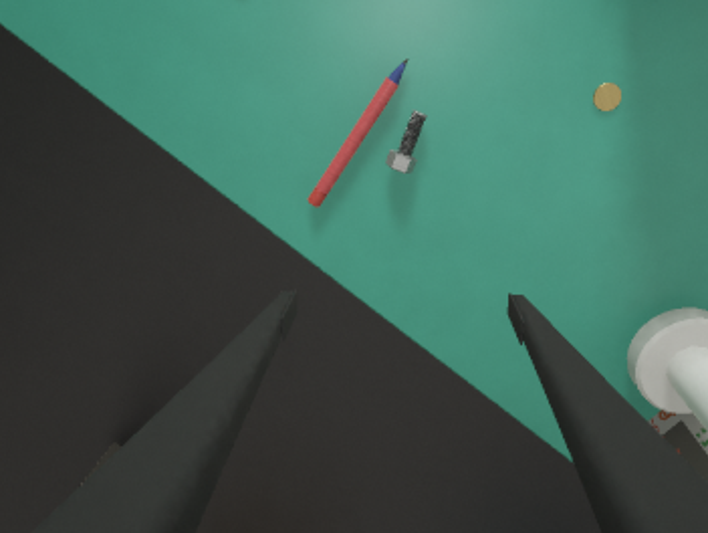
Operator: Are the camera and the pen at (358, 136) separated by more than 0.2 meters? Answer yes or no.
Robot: yes
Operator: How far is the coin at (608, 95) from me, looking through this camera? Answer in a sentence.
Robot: The camera is 0.325 meters from the coin at (608, 95).
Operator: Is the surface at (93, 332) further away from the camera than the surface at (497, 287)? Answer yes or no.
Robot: yes
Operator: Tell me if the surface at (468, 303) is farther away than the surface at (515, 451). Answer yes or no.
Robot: no
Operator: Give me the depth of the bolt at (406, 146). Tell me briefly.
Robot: Roughly 0.346 meters.
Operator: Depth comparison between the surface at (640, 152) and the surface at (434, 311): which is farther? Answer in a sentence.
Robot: The surface at (434, 311) is more distant.
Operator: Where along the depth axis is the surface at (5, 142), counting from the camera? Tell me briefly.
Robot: Depth: 1.311 meters.
